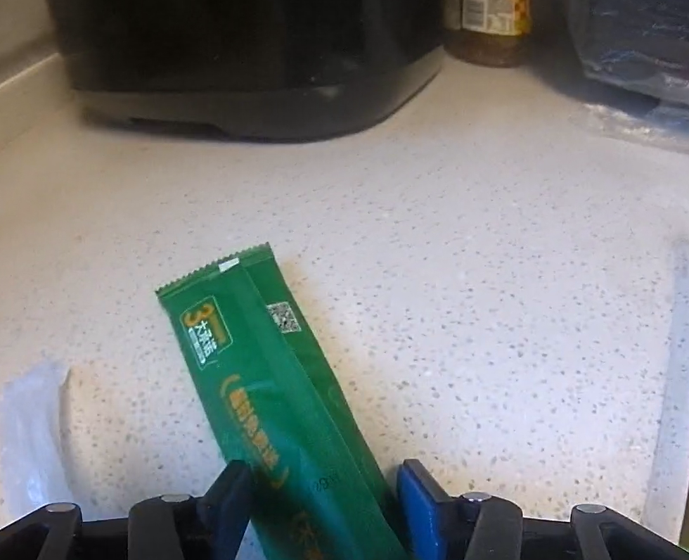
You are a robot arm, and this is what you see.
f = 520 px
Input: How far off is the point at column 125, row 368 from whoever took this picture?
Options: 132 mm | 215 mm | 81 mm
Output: 215 mm
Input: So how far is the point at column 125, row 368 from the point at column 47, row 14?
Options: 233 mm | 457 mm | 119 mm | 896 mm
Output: 457 mm
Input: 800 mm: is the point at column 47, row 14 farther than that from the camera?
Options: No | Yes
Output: No
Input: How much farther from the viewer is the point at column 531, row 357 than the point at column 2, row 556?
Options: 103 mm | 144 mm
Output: 144 mm
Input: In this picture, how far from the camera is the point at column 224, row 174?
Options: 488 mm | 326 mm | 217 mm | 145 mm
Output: 326 mm
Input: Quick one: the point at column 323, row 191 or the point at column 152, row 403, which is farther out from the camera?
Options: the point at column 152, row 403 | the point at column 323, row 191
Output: the point at column 323, row 191
